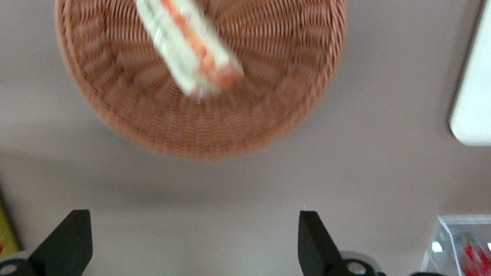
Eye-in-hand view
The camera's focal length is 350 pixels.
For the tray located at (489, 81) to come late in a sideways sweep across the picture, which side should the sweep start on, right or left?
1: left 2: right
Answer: 1
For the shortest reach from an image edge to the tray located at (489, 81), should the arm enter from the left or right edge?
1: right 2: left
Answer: 1
